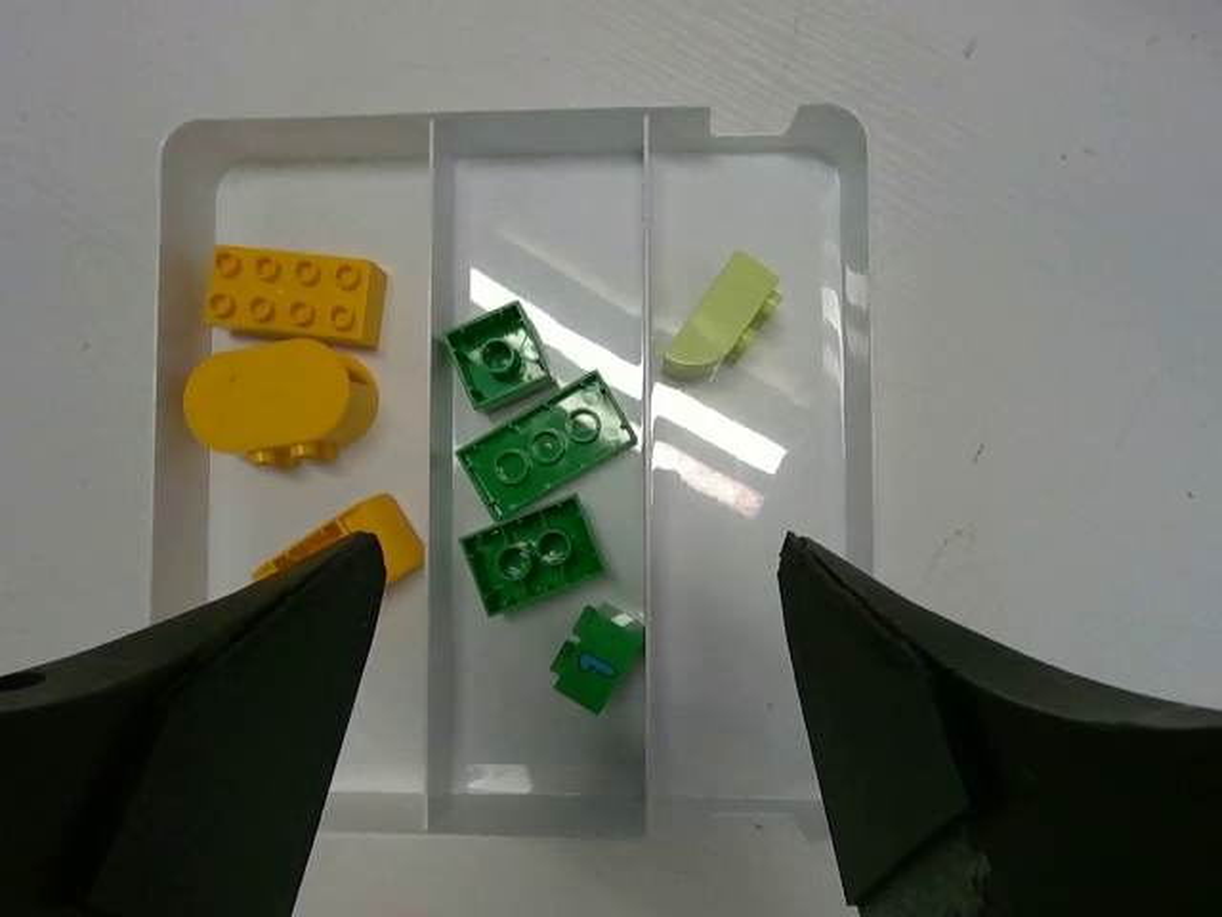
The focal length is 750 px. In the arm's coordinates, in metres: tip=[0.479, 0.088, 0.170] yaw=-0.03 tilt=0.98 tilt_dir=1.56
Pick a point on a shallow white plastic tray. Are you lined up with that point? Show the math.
Shallow white plastic tray: at (600, 218)
Going straight down, the gripper lands at: (608, 544)
Offset right in the image ≈ -0.004 m
Offset up in the image ≈ 0.131 m
Image right, in the arm's axes = (cos(yaw), sin(yaw)) = (cos(-0.03), sin(-0.03)) = (1.000, -0.030)
Image up, in the arm's axes = (-sin(yaw), cos(yaw)) = (0.030, 1.000)
Move = offset right × image right + offset up × image up = -0.004 × (1.000, -0.030) + 0.131 × (0.030, 1.000) = (0.000, 0.131) m
Target = tip + move = (0.479, 0.088) + (0.000, 0.131) = (0.479, 0.219) m
Distance to move = √(0.000² + 0.131²) = 0.131 m
Lined up (within 0.02 m)? 0.131 ≥ 0.02, so no
